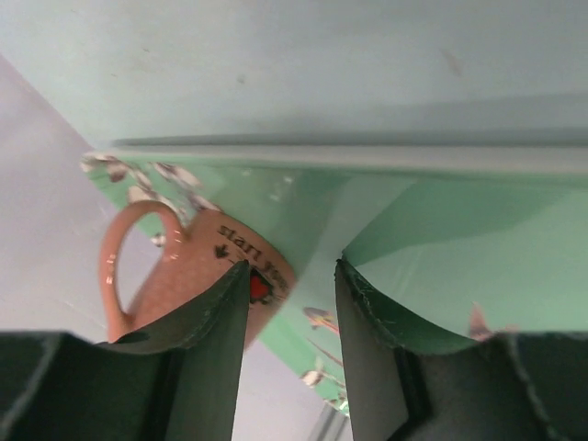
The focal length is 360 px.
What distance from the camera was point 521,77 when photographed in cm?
6.1

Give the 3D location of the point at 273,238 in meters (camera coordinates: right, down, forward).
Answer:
(-0.011, 0.007, 0.168)

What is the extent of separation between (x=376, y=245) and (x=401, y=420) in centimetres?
7.0

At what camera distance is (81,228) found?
0.790 feet

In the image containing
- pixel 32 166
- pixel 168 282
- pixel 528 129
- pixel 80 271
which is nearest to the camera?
pixel 528 129

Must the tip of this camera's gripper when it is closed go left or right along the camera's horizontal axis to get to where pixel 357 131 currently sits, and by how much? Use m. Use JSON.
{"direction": "right", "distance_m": 0.017}

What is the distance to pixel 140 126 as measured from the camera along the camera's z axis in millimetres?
160

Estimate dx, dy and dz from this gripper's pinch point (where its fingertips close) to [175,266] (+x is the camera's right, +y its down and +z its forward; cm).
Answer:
(-5.1, 0.1, 0.6)

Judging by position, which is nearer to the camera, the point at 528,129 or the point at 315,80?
the point at 528,129

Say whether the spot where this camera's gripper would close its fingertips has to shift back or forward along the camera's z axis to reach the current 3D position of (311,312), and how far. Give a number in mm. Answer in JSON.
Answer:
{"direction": "forward", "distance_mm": 80}

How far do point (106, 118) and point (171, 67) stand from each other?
82 mm

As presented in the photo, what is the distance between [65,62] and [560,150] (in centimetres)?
17.8

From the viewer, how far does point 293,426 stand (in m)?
0.465

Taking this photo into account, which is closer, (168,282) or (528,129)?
(528,129)

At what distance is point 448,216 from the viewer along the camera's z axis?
0.094m

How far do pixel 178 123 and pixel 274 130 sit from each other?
5.0 centimetres

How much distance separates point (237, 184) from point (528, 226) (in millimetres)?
101

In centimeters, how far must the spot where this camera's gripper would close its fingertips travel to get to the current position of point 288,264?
3.0

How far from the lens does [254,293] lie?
0.530 ft

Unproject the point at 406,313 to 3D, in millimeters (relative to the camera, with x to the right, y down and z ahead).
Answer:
(27, 22, 89)

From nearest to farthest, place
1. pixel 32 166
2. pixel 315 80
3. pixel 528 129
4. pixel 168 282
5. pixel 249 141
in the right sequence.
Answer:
pixel 528 129 → pixel 315 80 → pixel 249 141 → pixel 168 282 → pixel 32 166

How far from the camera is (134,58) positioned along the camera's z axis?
120 millimetres

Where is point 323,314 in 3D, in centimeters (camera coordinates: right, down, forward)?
(1.6, 5.6, 21.9)

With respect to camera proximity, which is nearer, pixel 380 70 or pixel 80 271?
pixel 380 70

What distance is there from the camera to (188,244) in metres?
0.160

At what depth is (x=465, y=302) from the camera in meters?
0.122

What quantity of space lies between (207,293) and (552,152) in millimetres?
91
